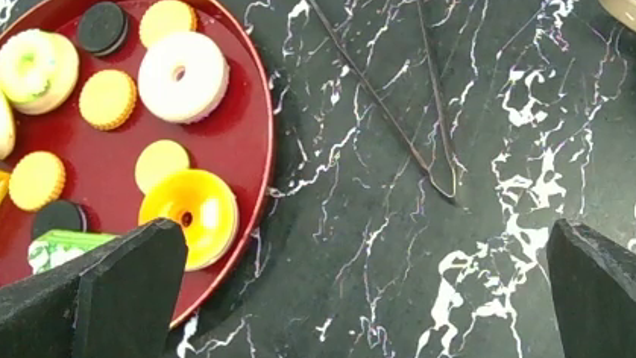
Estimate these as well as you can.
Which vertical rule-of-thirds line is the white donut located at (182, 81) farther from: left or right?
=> Right.
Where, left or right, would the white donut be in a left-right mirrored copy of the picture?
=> Right.
